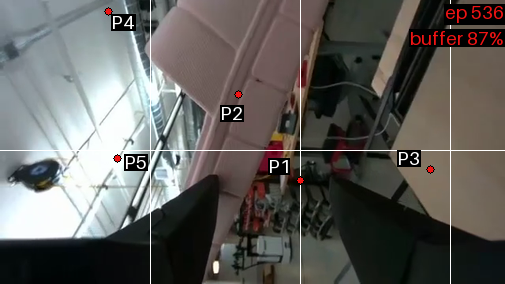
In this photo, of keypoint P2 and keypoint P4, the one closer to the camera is keypoint P2.
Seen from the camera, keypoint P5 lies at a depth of 3.7 m.
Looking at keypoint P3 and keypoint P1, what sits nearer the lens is keypoint P3.
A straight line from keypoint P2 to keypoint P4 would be 3.9 m long.
